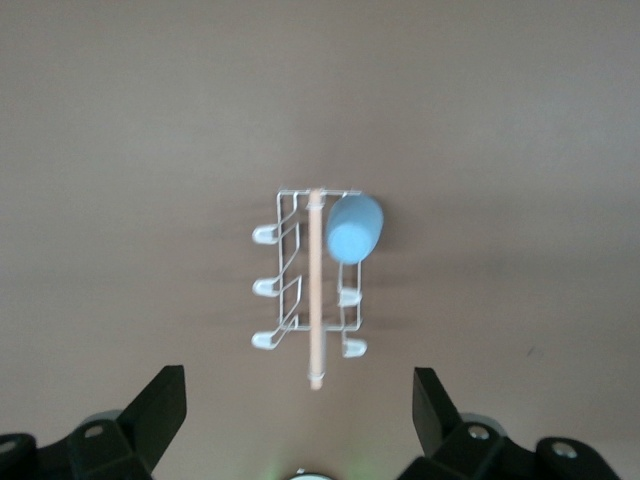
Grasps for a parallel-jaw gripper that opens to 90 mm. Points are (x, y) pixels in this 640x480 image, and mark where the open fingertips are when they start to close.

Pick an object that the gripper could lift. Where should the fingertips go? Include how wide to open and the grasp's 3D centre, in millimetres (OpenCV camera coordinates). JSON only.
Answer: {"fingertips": [[304, 286], [329, 286]], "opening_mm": 33, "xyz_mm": [-8, 54, 496]}

